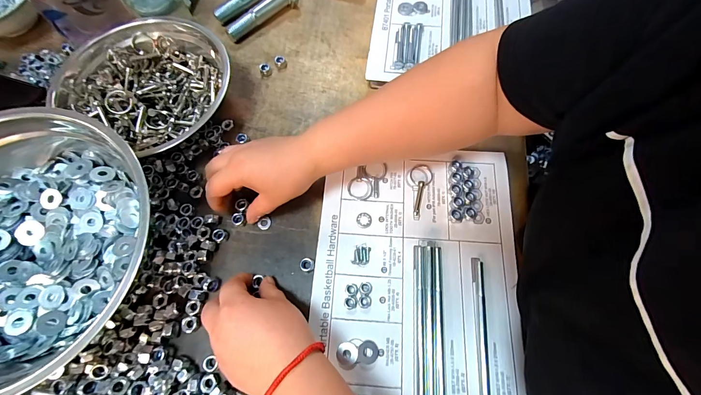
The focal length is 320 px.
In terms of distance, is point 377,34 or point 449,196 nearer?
point 449,196

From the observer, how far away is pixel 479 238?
1.203 feet

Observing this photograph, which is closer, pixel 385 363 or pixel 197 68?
pixel 385 363

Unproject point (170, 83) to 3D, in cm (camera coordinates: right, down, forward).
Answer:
(-23.9, -15.2, 42.0)

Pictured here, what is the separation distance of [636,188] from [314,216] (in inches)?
11.50

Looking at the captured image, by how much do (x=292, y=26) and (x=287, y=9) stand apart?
0.118 ft

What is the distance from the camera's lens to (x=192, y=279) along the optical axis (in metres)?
0.350

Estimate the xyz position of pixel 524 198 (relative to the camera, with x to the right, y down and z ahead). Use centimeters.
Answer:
(21.5, 0.1, 39.0)

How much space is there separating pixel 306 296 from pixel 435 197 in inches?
7.55

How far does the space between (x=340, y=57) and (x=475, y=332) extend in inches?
16.02

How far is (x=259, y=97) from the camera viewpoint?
0.455 meters

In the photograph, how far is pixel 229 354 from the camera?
26.0cm

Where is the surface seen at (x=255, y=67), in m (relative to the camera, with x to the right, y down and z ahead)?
(-0.142, -0.195, 0.472)

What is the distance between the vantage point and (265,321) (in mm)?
264

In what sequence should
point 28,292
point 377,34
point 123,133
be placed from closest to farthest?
point 28,292
point 123,133
point 377,34

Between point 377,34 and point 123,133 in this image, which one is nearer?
point 123,133

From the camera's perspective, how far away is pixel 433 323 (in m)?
0.334

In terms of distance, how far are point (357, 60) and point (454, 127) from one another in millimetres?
227

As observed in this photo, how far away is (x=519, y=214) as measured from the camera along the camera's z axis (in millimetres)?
379

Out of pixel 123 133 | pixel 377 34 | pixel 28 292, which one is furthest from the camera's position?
pixel 377 34

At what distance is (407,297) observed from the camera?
345 mm

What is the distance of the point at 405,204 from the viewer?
384 mm

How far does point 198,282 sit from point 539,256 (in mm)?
336
